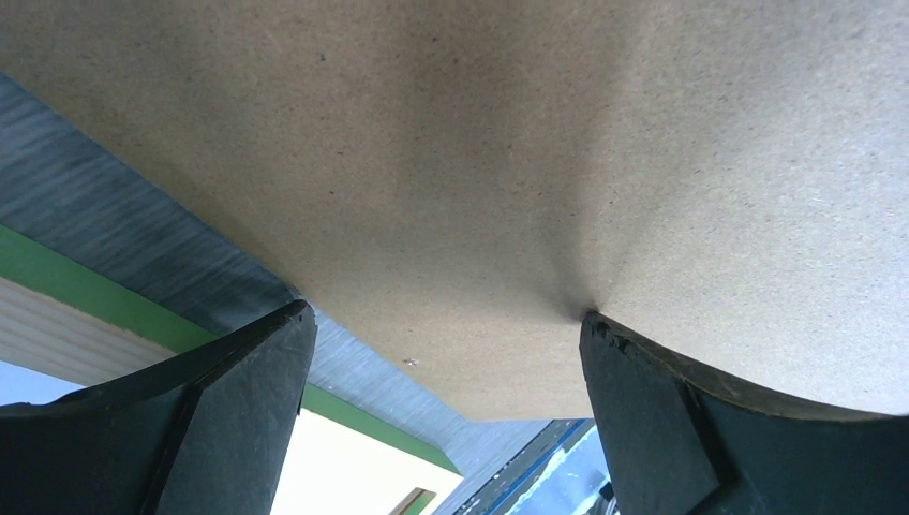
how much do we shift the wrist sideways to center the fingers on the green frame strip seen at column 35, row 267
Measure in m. Left by 0.079 m.
